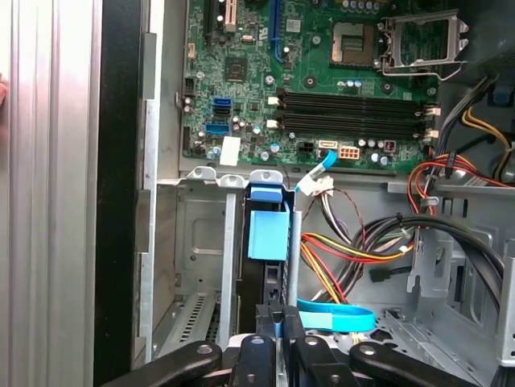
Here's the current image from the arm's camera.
**Question:** Need depth of the small square chip at (235, 64) from the camera. (in inches)
**Answer:** Around 12.0 inches

**Question:** Can I get the width of the small square chip at (235, 64) (inches)?
**Answer:** Around 0.8 inches

**Question:** Say how far the motherboard at (290, 76) is from the processor chip at (352, 38). (in inches)
**Answer:** Around 2.8 inches

**Question:** What's the minimum gripper opening that fits around the processor chip at (352, 38) (inches)?
**Answer:** Around 1.5 inches

